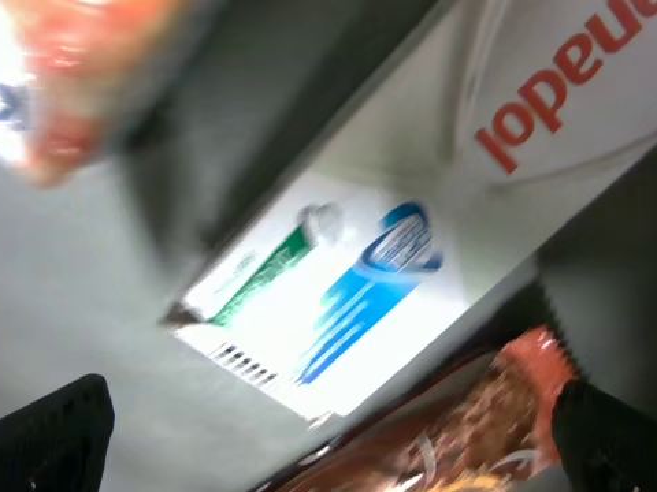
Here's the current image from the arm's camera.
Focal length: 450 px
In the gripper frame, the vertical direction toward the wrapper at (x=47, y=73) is up.
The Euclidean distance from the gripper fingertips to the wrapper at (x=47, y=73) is 8.1 cm.
